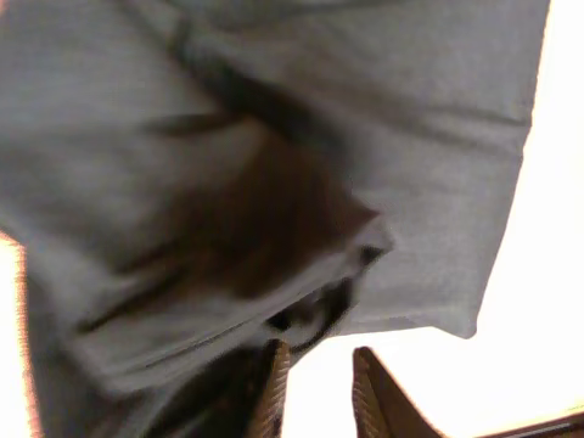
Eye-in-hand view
(1) In gripper-forward terms, how far away is the garment located at (97,152) from the tips? Reply in plain English.
Solution: Around 12 centimetres to go.
(2) Checking alignment with the garment located at (97,152): does the arm go left or right? Reply in plain English.
Solution: Looks like left.
